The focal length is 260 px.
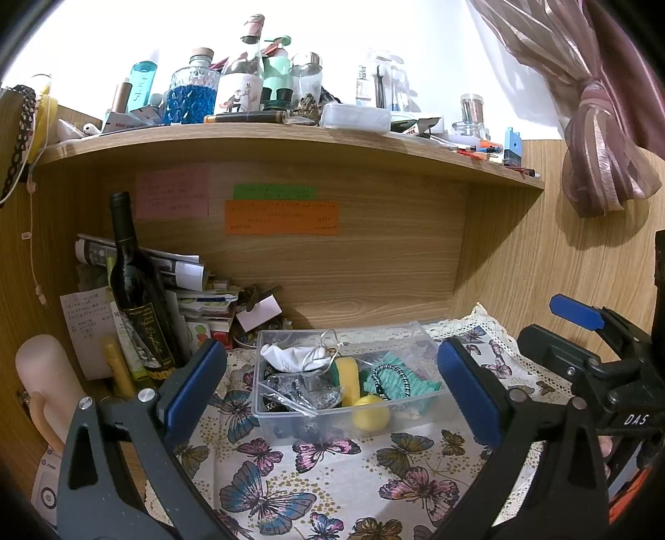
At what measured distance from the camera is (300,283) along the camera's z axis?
48.7cm

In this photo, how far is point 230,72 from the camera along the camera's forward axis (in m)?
0.198

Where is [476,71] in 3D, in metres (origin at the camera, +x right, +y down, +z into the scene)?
(0.382, -0.519, 0.440)

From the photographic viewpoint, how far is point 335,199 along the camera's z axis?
1.495 feet

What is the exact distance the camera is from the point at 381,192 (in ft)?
1.556

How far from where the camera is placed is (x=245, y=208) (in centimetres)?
41.7

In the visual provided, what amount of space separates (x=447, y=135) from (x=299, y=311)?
41.4cm

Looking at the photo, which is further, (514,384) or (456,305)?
(456,305)

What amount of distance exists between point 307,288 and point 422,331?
9.08 inches

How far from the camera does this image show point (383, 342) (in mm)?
432

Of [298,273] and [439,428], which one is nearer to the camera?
[439,428]

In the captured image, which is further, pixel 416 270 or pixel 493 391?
pixel 416 270

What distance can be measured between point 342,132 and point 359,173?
242 mm

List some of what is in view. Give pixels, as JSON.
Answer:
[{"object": "clear bin", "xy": [345, 411]}]

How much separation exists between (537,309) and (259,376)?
1.563 ft

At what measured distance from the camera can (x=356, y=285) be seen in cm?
52.3

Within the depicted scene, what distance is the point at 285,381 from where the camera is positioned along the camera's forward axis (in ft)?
0.850

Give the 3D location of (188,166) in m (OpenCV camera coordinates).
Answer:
(-0.245, -0.174, 0.360)
